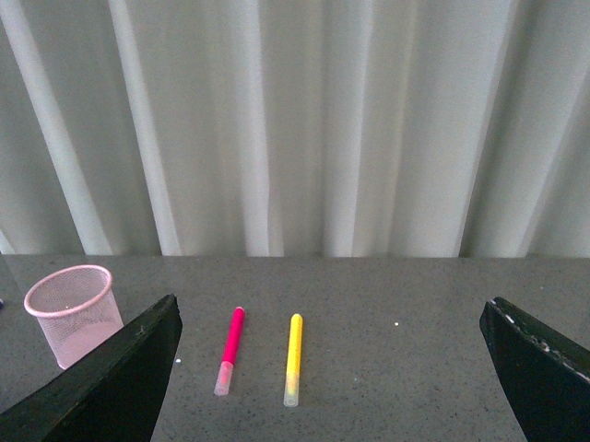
Pointing the TCP at the pink pen located at (224, 378) means moving it in the image down.
The off-center distance of the pink pen located at (224, 378) from the gripper centerline is 90mm left.
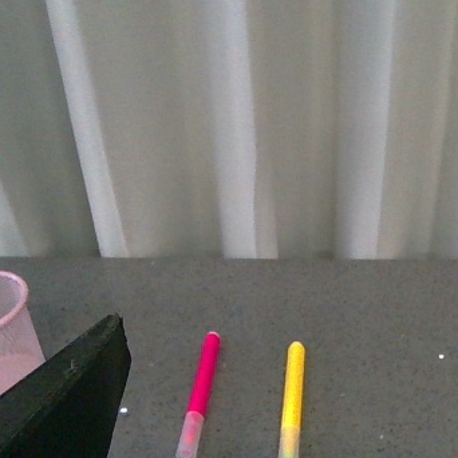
Pointing the TCP at the pink pen located at (192, 429) means moving it in the image down.
The off-center distance of the pink pen located at (192, 429) from the gripper centerline is 91mm left.
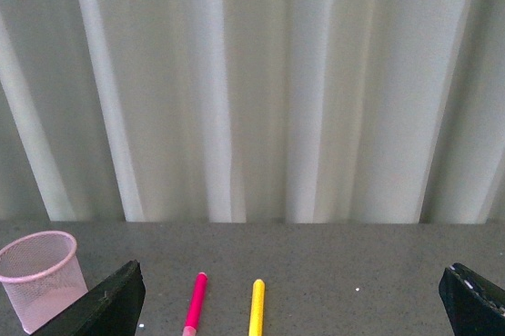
Pointing the TCP at the cup located at (41, 290) means moving it in the image down.
The off-center distance of the cup located at (41, 290) from the gripper centerline is 248mm left.
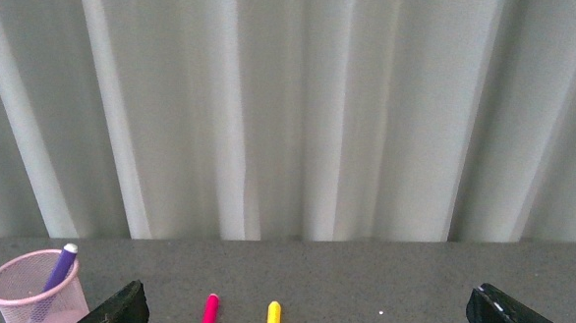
Pointing the TCP at the cup located at (36, 315) means moving it in the image down.
The off-center distance of the cup located at (36, 315) from the gripper centerline is 249mm left.
